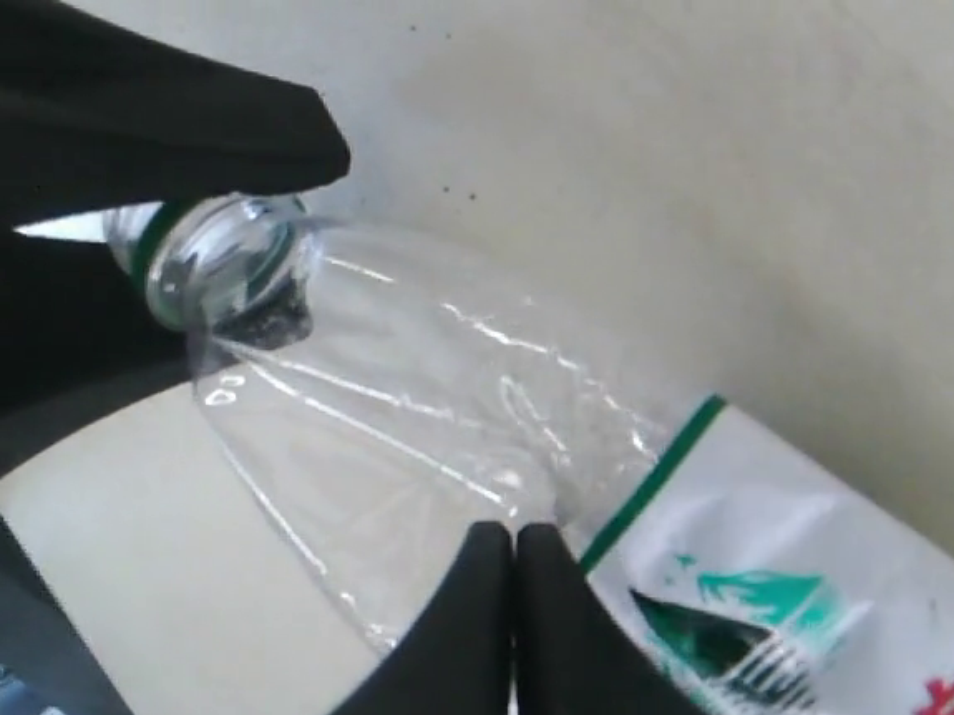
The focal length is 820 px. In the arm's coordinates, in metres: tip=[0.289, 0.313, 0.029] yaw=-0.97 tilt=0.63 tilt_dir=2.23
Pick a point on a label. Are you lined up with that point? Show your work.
Label: pixel (797, 647)
Where the gripper would land if it went straight down: (623, 493)
Offset right in the picture: about 0.039 m
Offset up in the picture: about 0.005 m (measured in the arm's xy plane; from this camera angle, the point appears below the landing spot)
Picture right, in the arm's axes = (cos(yaw), sin(yaw)) = (cos(-0.97), sin(-0.97)) = (0.565, -0.825)
Picture up, in the arm's axes = (-sin(yaw), cos(yaw)) = (0.825, 0.565)
Move = offset right * picture right + offset up * picture up = 0.039 * (0.565, -0.825) + 0.005 * (0.825, 0.565) = (0.026, -0.029) m
New position = tip + move = (0.289, 0.313) + (0.026, -0.029) = (0.315, 0.284) m
Distance to move = sqrt(0.026^2 + (-0.029)^2) = 0.039 m
Lined up (within 0.02 m)? 0.039 >= 0.02, so no
